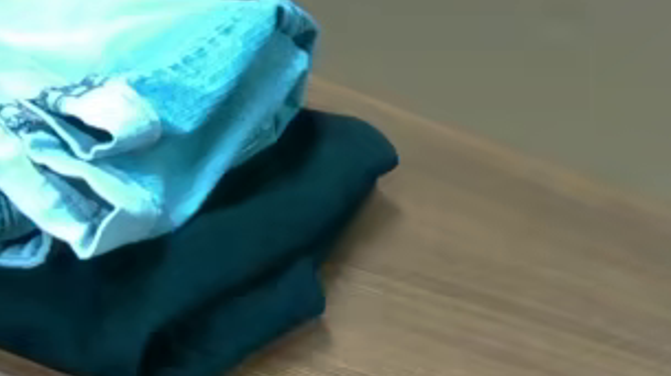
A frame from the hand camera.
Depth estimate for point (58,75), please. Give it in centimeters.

33.1

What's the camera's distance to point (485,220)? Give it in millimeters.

495

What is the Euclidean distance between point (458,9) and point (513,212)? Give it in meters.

0.172

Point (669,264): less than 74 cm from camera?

yes

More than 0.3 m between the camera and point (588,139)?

yes

